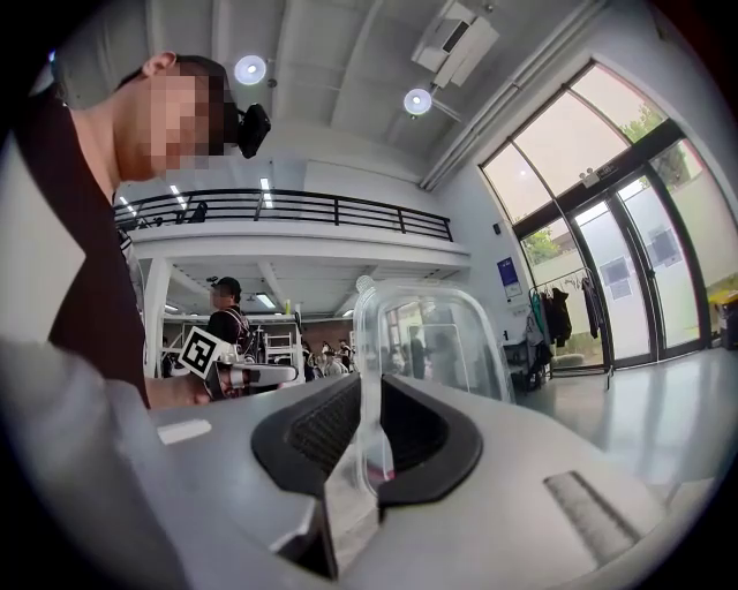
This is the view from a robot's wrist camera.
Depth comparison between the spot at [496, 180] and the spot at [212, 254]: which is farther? The spot at [496, 180]
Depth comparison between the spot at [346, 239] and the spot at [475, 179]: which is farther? The spot at [475, 179]
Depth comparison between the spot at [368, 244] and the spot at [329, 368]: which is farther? The spot at [329, 368]
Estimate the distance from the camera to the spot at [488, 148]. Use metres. Approximately 2.61 meters
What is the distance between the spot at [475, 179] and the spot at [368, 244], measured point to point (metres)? Approximately 2.89 meters
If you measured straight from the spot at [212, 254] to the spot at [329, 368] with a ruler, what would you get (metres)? Approximately 3.22 meters
